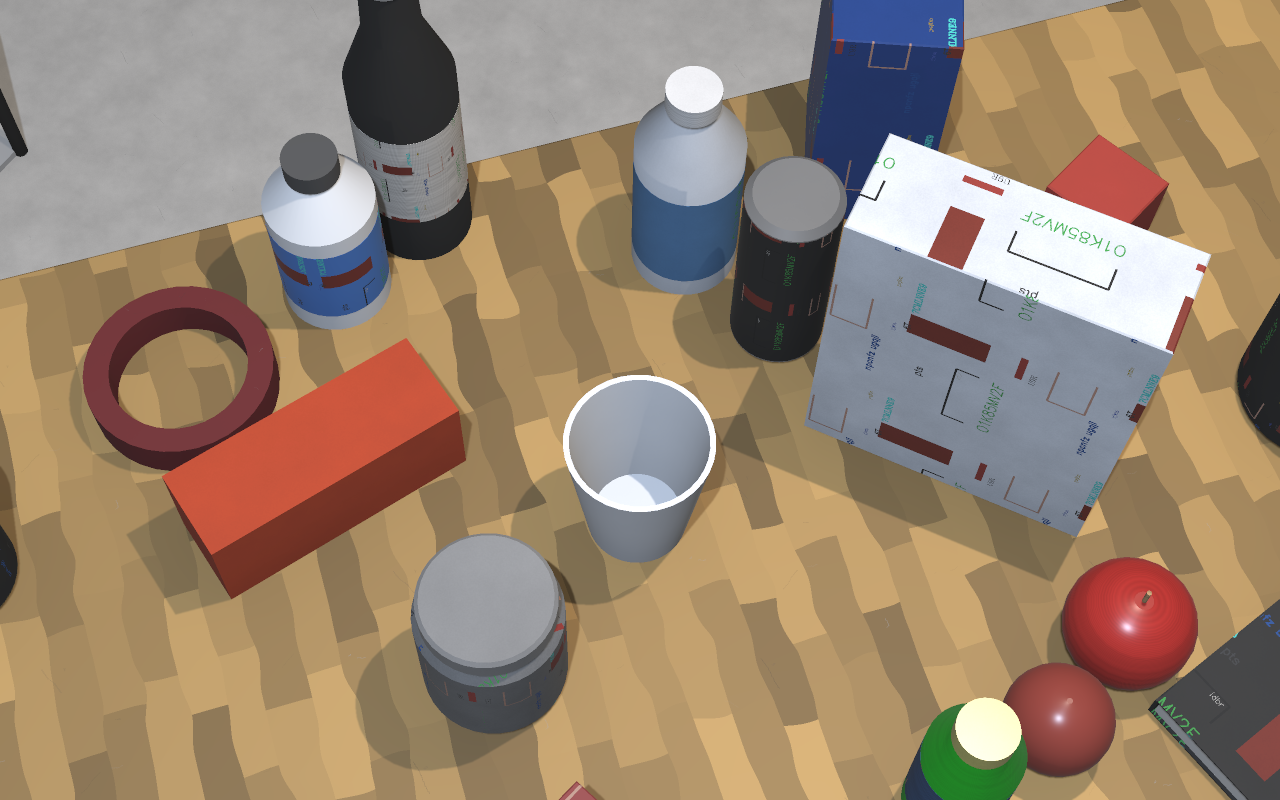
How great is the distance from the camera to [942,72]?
102.0cm

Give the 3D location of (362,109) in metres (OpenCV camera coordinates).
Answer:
(-0.144, -0.151, 1.011)

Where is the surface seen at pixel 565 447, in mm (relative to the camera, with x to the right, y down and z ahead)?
(-37, 24, 974)

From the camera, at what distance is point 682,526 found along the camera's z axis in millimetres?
1017

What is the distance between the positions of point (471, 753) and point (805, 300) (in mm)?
296

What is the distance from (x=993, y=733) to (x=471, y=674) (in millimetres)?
245

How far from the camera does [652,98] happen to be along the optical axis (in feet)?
7.523

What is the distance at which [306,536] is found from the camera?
1.026 meters

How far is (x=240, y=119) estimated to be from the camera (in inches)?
89.34

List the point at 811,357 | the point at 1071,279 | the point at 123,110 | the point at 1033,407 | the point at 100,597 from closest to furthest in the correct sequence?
the point at 1071,279 → the point at 1033,407 → the point at 100,597 → the point at 811,357 → the point at 123,110

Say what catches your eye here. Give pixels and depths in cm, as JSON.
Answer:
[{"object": "cup", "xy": [638, 463], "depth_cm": 105.6}, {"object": "can", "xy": [786, 257], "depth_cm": 100.1}]

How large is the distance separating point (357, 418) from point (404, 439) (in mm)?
28

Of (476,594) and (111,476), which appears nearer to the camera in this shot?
(476,594)

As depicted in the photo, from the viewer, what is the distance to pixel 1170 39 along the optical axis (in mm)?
1215

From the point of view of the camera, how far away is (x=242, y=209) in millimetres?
2211

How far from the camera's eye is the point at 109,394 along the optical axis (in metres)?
1.060

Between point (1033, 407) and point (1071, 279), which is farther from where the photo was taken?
point (1033, 407)

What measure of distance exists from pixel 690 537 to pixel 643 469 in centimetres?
4.5
